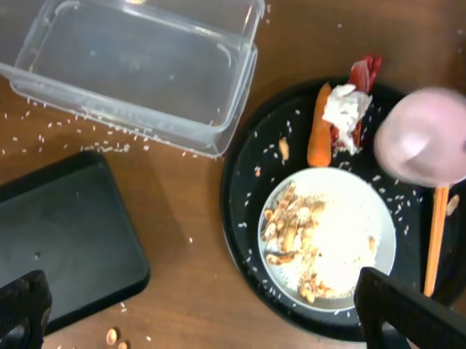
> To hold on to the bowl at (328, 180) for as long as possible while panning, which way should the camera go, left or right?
right
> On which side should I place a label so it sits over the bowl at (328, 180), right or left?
right
